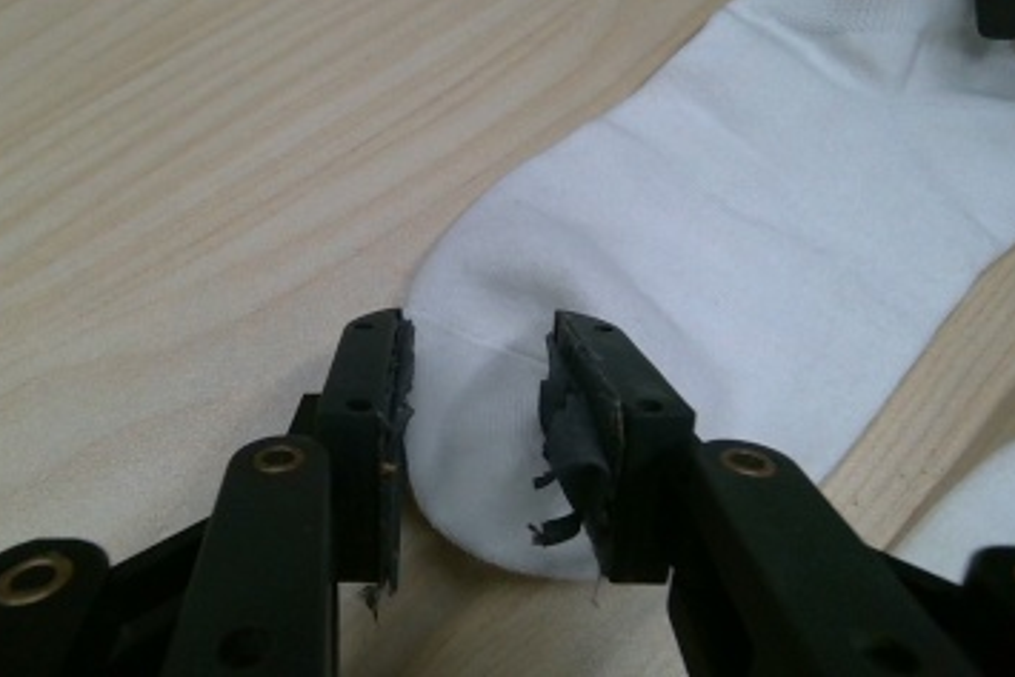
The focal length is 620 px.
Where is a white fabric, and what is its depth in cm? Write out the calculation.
Pixel: (773, 215)
Edges: (594, 120), (847, 445)
Apparent size = √((847 − 594)² + (445 − 120)²) = 412 px
Actual size ≈ 8.4 cm
Depth = focal length × actual size ÷ apparent size = 620 × 8.4 ÷ 412 = 12.6 cm
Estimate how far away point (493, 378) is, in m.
0.10
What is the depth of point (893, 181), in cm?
13.8
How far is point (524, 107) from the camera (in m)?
0.15
